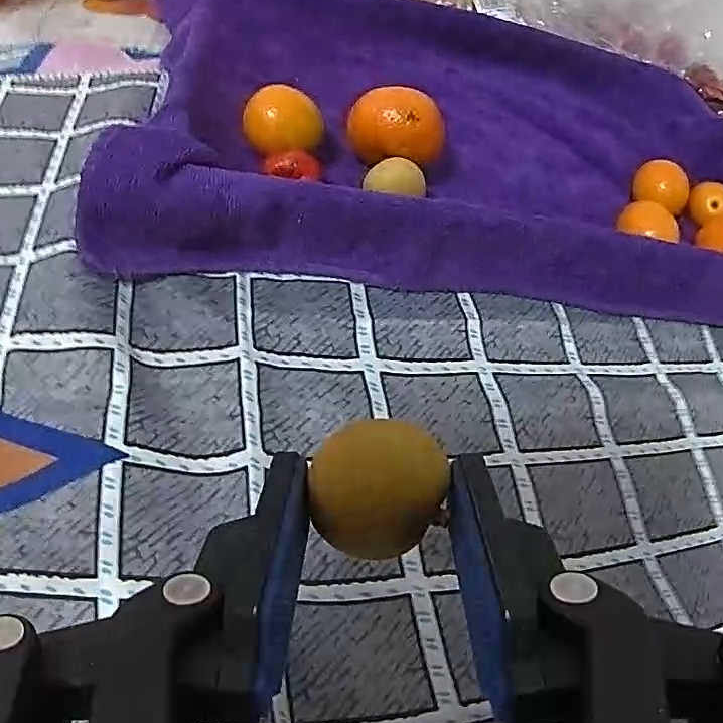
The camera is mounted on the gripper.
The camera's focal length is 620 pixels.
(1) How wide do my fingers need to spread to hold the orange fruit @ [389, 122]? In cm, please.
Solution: 4.0cm
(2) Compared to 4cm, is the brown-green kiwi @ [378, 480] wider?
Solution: no
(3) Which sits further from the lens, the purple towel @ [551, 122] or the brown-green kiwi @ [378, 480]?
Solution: the purple towel
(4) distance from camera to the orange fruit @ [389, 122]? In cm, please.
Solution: 24.3cm
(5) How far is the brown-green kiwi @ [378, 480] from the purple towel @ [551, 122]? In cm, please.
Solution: 29.6cm
